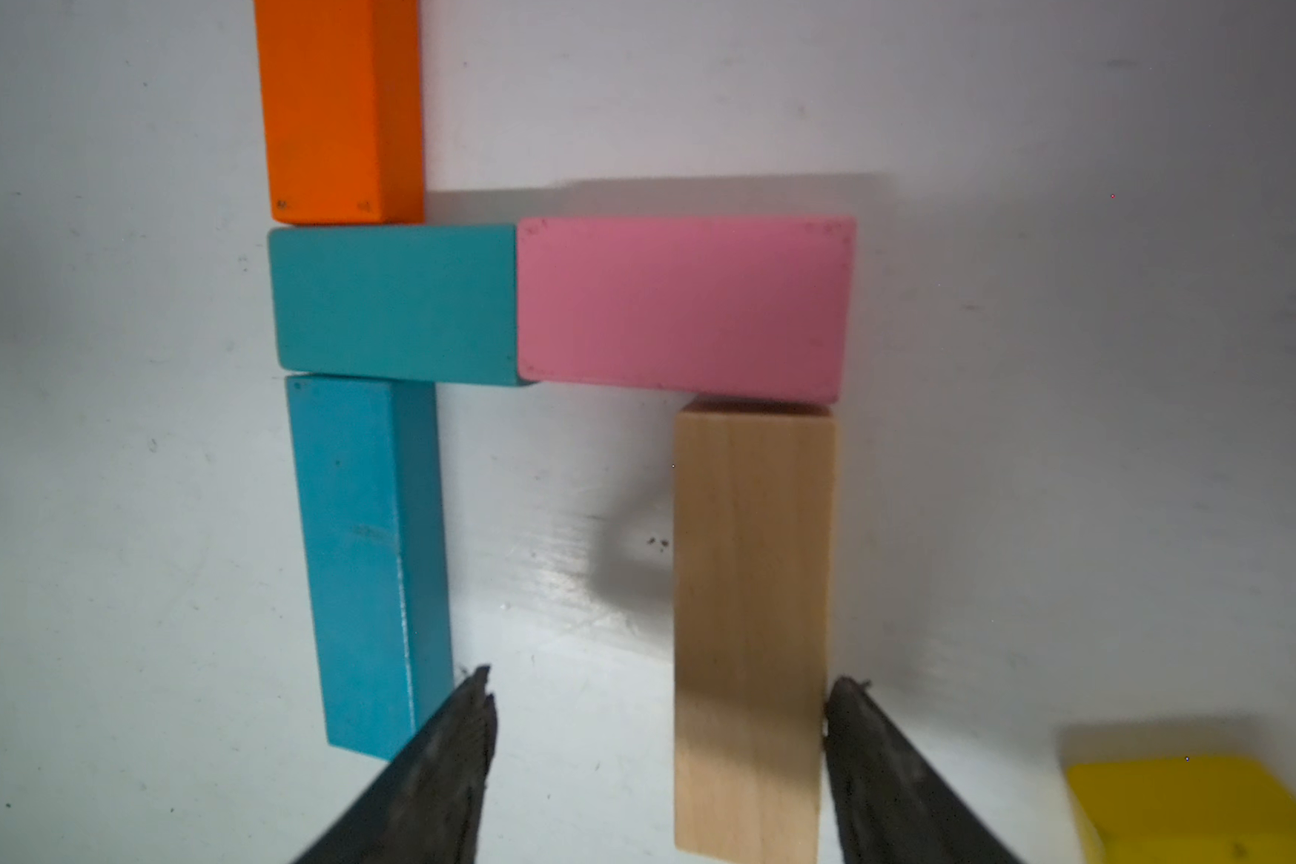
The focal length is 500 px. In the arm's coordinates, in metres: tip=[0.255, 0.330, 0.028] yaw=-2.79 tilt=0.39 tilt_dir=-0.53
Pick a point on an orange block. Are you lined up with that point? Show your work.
Orange block: at (342, 93)
Where the gripper would land: (674, 697)
Error right in the picture ≈ -0.069 m
Error up in the picture ≈ 0.108 m
Picture right, in the arm's axes = (cos(yaw), sin(yaw)) = (cos(-2.79), sin(-2.79)) = (-0.939, -0.344)
Picture up, in the arm's axes = (-sin(yaw), cos(yaw)) = (0.344, -0.939)
Move = error right × picture right + error up × picture up = -0.069 × (-0.939, -0.344) + 0.108 × (0.344, -0.939) = (0.102, -0.078) m
New position = tip + move = (0.255, 0.330) + (0.102, -0.078) = (0.357, 0.252) m
Length of the move = √(0.102² + (-0.078)²) = 0.128 m
Lined up (within 0.02 m)? 0.128 ≥ 0.02, so no
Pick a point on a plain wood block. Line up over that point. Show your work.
Plain wood block: at (752, 594)
Where the gripper would land: (674, 697)
Error right in the picture ≈ 0.013 m
Error up in the picture ≈ 0.022 m
Picture right, in the arm's axes = (cos(yaw), sin(yaw)) = (cos(-2.79), sin(-2.79)) = (-0.939, -0.344)
Picture up, in the arm's axes = (-sin(yaw), cos(yaw)) = (0.344, -0.939)
Move = error right × picture right + error up × picture up = 0.013 × (-0.939, -0.344) + 0.022 × (0.344, -0.939) = (-0.005, -0.025) m
New position = tip + move = (0.255, 0.330) + (-0.005, -0.025) = (0.250, 0.305) m
Length of the move = √((-0.005)² + (-0.025)²) = 0.025 m
Lined up already (within 0.02 m)? 0.025 ≥ 0.02, so no
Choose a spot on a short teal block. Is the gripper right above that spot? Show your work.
Short teal block: at (396, 302)
Where the gripper would land: (674, 697)
Error right in the picture ≈ -0.059 m
Error up in the picture ≈ 0.071 m
Picture right, in the arm's axes = (cos(yaw), sin(yaw)) = (cos(-2.79), sin(-2.79)) = (-0.939, -0.344)
Picture up, in the arm's axes = (-sin(yaw), cos(yaw)) = (0.344, -0.939)
Move = error right × picture right + error up × picture up = -0.059 × (-0.939, -0.344) + 0.071 × (0.344, -0.939) = (0.080, -0.046) m
New position = tip + move = (0.255, 0.330) + (0.080, -0.046) = (0.335, 0.284) m
Length of the move = √(0.080² + (-0.046)²) = 0.092 m
Lined up (within 0.02 m)? 0.092 ≥ 0.02, so no
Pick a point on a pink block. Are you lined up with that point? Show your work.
Pink block: at (686, 306)
Where the gripper would land: (674, 697)
Error right in the picture ≈ 0.000 m
Error up in the picture ≈ 0.069 m
Picture right, in the arm's axes = (cos(yaw), sin(yaw)) = (cos(-2.79), sin(-2.79)) = (-0.939, -0.344)
Picture up, in the arm's axes = (-sin(yaw), cos(yaw)) = (0.344, -0.939)
Move = error right × picture right + error up × picture up = 0.000 × (-0.939, -0.344) + 0.069 × (0.344, -0.939) = (0.024, -0.065) m
New position = tip + move = (0.255, 0.330) + (0.024, -0.065) = (0.279, 0.265) m
Length of the move = √(0.024² + (-0.065)²) = 0.069 m
Lined up (within 0.02 m)? 0.069 ≥ 0.02, so no
